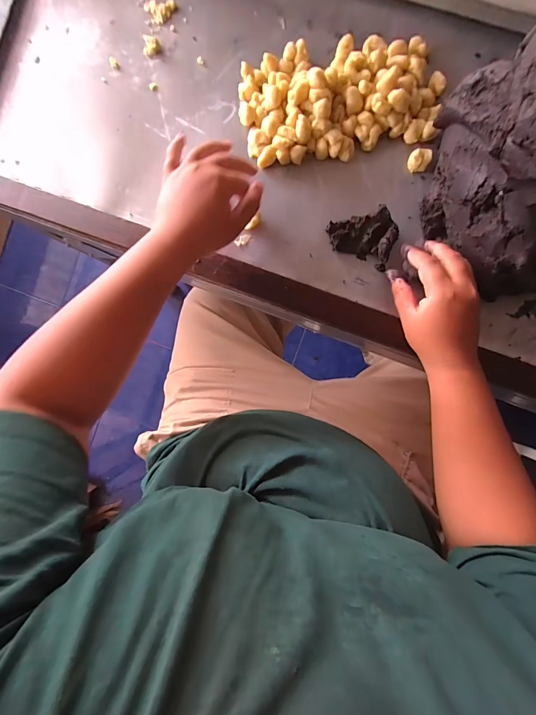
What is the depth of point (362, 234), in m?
0.388
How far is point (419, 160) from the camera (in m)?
0.396
